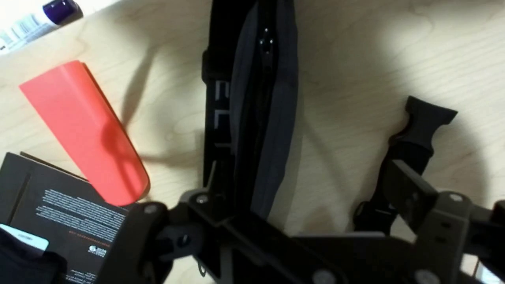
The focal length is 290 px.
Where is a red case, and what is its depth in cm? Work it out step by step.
Position in the image: (87, 133)
Endpoints: (66, 152), (116, 116)
Size in the image = √((116 − 66)² + (152 − 116)²) = 62 px
Physical size ≈ 4.2 cm
Distance from the camera = focal length × physical size ÷ size in the image = 290 × 4.2 ÷ 62 = 19.6 cm
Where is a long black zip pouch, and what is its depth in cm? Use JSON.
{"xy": [264, 118], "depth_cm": 18.9}
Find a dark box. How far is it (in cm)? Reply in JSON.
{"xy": [71, 213], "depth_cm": 23.4}
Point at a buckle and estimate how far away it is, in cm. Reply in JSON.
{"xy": [422, 122], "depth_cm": 20.9}
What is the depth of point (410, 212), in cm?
13.4
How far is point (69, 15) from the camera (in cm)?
25.9
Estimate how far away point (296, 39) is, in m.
0.18
